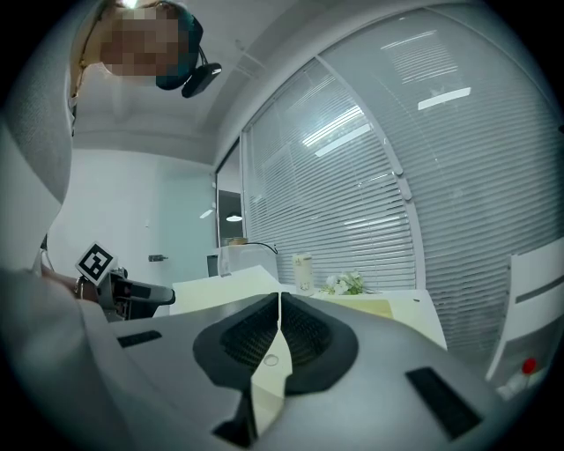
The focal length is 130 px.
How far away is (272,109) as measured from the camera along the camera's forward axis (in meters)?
0.95

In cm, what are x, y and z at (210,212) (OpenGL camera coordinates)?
(-99.6, 19.8, -171.7)

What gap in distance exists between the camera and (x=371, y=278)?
45.4 centimetres

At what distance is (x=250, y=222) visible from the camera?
1.08m

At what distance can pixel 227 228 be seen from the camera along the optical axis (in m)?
1.85

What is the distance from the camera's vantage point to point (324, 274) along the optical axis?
606 millimetres

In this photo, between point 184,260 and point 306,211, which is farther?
point 184,260

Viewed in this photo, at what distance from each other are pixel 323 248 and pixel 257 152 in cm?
97.1

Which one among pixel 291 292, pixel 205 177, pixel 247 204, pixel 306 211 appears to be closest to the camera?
pixel 291 292

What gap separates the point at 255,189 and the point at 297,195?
455mm

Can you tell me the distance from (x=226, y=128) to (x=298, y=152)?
1.69 meters

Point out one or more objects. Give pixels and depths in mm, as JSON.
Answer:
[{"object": "cup", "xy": [303, 272], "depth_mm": 525}]

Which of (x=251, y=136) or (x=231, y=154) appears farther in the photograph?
(x=231, y=154)

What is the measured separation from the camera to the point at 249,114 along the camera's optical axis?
3.795 feet

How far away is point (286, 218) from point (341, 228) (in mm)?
340

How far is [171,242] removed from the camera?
1345 millimetres

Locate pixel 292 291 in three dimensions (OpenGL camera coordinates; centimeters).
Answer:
(4.9, -30.9, -60.3)

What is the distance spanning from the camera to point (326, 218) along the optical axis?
613mm
